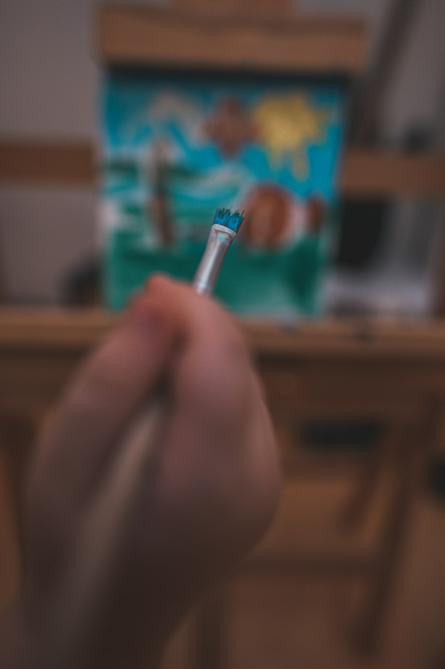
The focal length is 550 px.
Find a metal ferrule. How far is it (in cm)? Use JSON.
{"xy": [212, 258], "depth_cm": 17.4}
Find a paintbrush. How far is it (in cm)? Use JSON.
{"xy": [126, 480], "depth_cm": 16.1}
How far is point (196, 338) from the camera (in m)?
0.176
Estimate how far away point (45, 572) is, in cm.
16.2
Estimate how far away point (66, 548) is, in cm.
15.9
